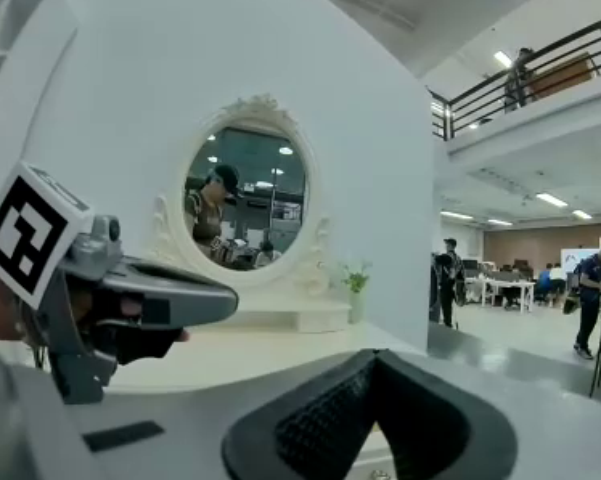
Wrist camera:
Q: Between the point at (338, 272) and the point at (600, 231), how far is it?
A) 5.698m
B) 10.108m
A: A
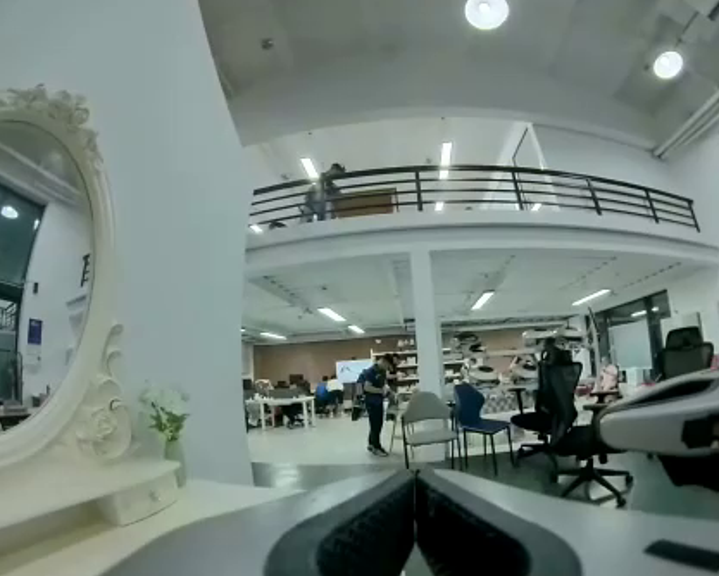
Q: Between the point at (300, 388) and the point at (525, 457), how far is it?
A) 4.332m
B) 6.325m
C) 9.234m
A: A
